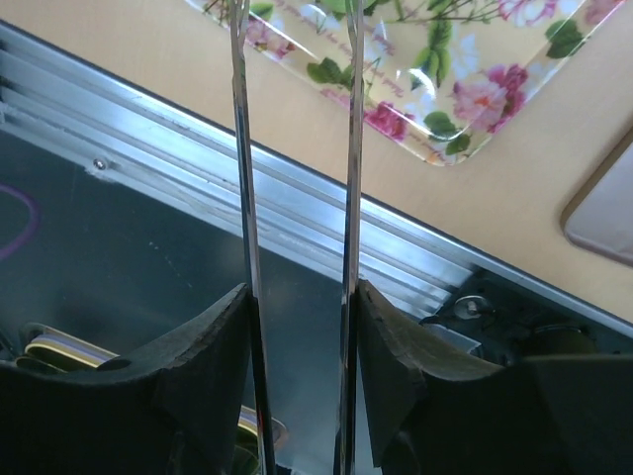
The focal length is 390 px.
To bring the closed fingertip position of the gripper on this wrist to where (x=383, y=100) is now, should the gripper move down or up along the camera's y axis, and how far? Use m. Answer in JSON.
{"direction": "up", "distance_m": 0.108}

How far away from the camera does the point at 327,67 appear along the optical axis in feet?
0.79

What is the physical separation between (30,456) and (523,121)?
27.4 cm

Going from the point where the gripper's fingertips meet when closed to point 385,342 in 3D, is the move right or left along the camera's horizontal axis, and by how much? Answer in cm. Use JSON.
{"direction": "right", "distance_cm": 2.0}

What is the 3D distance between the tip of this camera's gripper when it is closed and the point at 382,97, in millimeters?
154

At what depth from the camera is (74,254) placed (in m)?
0.40

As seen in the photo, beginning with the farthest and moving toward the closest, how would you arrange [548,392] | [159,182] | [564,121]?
[159,182] > [564,121] > [548,392]

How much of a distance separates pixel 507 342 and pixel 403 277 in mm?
117

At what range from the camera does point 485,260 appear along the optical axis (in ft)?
1.03

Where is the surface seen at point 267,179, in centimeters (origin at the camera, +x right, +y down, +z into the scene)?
(-4.0, -4.7, 30.5)

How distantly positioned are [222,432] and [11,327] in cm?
58.9

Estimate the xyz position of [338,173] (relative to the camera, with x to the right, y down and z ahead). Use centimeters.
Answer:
(1.5, -4.9, 29.0)

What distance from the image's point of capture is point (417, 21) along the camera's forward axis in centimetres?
21.6

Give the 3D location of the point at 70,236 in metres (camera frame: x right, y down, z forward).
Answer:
(-0.246, -0.004, 0.384)

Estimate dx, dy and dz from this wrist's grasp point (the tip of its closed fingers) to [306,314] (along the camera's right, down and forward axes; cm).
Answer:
(-0.7, 5.4, 23.8)

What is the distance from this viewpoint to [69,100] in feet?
0.97

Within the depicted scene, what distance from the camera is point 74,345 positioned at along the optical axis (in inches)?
17.63

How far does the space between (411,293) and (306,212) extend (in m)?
0.12

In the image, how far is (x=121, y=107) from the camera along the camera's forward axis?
11.43 inches

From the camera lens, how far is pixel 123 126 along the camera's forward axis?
0.30 meters

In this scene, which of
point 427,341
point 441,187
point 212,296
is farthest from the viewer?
point 212,296

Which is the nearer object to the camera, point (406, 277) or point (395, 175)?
point (395, 175)

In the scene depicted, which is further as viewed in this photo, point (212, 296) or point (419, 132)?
point (212, 296)

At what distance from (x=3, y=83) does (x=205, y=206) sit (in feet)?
0.58

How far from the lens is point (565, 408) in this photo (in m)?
0.03

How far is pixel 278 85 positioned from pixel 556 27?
6.40 inches

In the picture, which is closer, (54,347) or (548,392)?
(548,392)
